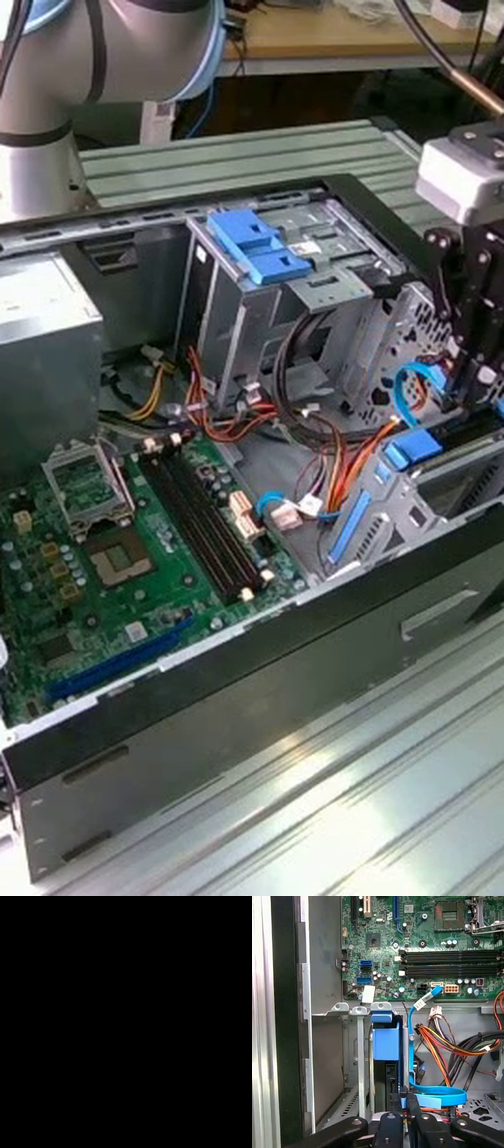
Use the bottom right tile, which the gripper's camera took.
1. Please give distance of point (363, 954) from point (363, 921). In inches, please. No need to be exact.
Approx. 2 inches
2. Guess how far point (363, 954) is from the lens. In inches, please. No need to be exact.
Approx. 12 inches
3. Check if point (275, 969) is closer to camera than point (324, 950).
Yep
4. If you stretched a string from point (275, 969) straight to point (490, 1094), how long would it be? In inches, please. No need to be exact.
Approx. 13 inches
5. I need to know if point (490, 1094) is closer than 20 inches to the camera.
Yep
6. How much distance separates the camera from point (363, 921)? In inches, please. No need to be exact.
Approx. 12 inches
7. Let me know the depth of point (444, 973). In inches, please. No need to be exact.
Approx. 12 inches
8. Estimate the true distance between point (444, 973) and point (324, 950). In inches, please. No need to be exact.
Approx. 7 inches
